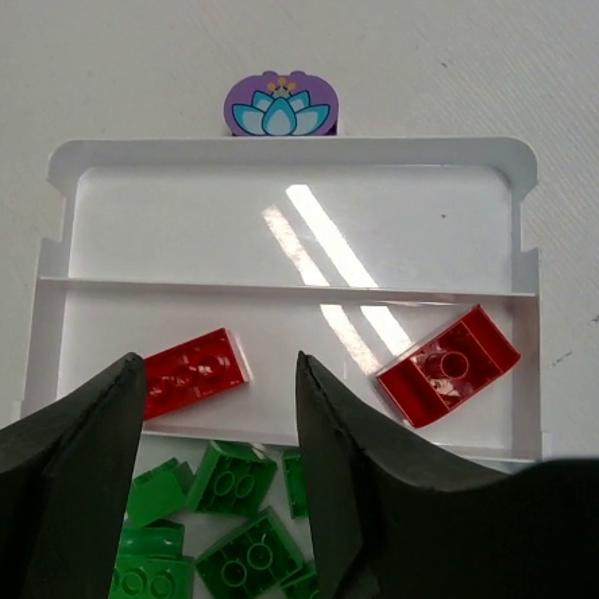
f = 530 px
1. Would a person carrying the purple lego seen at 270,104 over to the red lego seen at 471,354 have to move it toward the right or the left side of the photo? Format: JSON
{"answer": "right"}
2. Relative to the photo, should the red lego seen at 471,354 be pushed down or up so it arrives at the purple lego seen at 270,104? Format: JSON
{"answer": "up"}
